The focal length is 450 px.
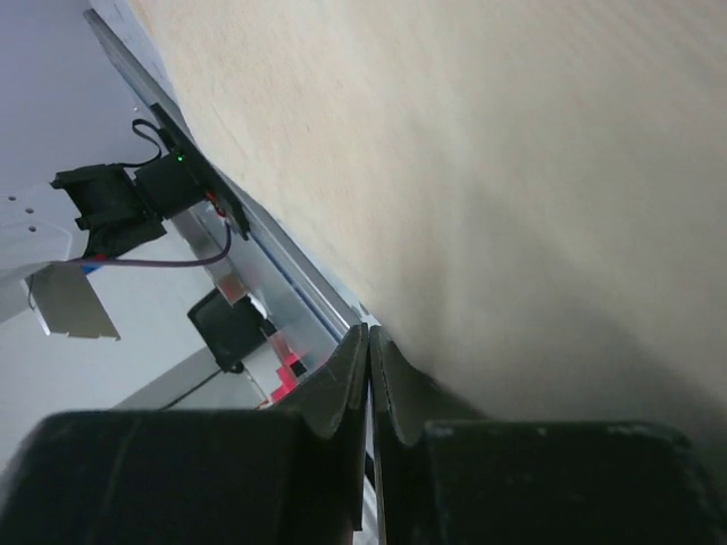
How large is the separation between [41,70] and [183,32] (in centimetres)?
65.5

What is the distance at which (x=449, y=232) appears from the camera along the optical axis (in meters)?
0.080

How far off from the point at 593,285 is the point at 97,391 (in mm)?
2878

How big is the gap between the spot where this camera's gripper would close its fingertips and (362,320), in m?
0.181

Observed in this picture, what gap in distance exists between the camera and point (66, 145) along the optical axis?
2.253ft

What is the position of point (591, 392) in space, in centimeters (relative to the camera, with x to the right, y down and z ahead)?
(3.6, 1.8, 7.3)

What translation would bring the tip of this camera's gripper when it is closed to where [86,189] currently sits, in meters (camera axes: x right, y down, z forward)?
(-0.281, -0.107, 0.287)

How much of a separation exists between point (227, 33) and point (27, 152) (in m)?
0.747

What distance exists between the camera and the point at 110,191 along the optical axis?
44.7 cm

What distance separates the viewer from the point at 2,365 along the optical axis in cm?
233.6

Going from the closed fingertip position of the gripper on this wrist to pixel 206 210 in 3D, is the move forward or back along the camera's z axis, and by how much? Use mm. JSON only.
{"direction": "forward", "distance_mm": 526}

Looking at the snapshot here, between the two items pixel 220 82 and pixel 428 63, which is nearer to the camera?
pixel 428 63

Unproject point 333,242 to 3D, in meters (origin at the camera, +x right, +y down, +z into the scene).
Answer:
(-0.011, -0.010, 0.123)

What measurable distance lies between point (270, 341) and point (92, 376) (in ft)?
6.655

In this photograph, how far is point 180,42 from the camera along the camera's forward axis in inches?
4.93

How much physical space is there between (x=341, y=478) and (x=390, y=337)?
0.075 metres

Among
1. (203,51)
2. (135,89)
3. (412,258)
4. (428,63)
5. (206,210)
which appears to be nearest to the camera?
(428,63)

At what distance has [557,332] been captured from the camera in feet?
0.236

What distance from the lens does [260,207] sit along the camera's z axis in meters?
0.419

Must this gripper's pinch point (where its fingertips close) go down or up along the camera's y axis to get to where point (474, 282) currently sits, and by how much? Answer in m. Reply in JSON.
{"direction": "up", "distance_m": 0.017}

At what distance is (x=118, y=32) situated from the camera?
0.484 m

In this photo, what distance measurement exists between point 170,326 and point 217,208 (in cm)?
227.7

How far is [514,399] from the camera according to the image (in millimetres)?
92

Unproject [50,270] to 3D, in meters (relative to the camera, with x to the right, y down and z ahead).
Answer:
(-0.741, -0.020, 1.016)

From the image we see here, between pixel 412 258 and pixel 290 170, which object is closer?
pixel 412 258

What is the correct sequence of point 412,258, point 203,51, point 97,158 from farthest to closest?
1. point 97,158
2. point 203,51
3. point 412,258

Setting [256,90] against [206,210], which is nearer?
[256,90]
